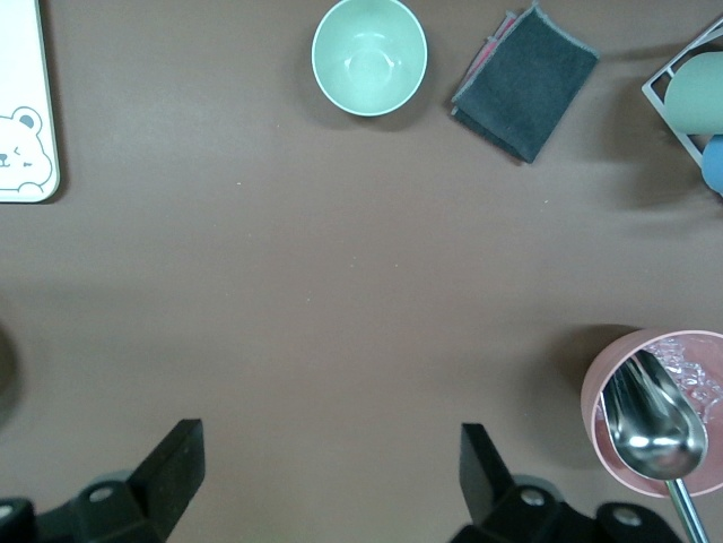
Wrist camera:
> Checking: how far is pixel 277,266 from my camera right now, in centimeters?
The depth is 54.3 centimeters.
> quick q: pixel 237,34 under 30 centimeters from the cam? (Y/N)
N.
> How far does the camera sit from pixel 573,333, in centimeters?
Around 55.1 centimeters.
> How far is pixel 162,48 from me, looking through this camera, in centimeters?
It's about 50.1 centimeters away.
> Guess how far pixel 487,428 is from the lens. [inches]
22.6 inches, roughly.
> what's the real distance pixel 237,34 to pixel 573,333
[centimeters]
The distance is about 54.1 centimeters.
